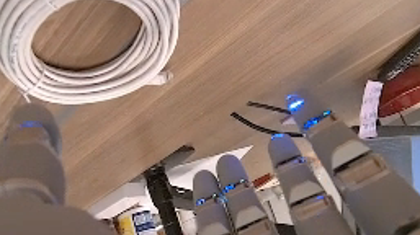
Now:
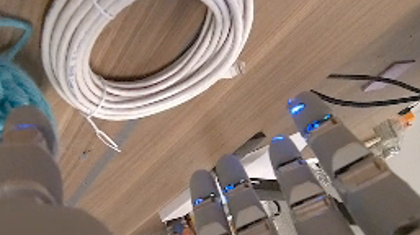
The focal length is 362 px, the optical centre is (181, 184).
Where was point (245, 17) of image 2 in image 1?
[172, 35]
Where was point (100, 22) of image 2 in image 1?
[45, 10]
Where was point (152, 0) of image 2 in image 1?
[94, 3]
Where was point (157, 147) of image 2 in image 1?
[90, 141]
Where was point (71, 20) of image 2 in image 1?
[19, 4]
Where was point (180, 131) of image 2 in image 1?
[113, 128]
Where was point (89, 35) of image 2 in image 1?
[33, 20]
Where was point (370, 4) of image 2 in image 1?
[280, 46]
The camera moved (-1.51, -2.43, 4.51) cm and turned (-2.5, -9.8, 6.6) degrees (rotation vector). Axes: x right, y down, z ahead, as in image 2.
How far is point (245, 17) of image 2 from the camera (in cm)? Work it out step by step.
Match in image 1: (172, 35)
Lens distortion: small, but non-square pixels can throw off triangulation
Depth by eye ~ 25.0 cm
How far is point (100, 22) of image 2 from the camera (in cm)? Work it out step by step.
Match in image 1: (45, 10)
Lens distortion: small, but non-square pixels can throw off triangulation
Depth by eye ~ 20.4 cm
